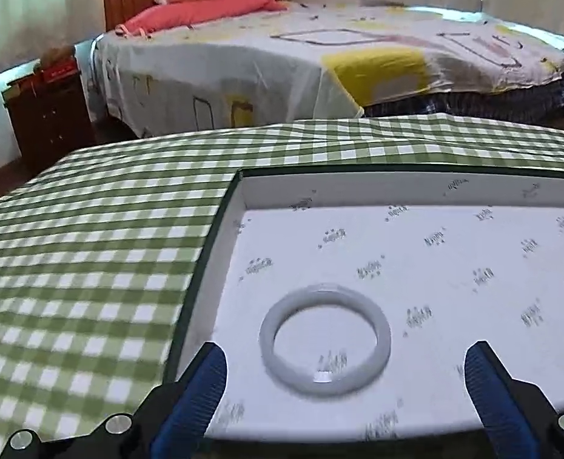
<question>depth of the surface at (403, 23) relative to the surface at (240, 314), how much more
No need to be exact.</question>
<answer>about 84 cm</answer>
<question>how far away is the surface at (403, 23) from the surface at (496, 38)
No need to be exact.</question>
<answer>about 34 cm</answer>
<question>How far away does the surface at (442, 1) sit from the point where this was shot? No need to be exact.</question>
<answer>about 150 cm</answer>
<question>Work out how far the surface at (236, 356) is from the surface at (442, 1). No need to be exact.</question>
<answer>about 195 cm</answer>
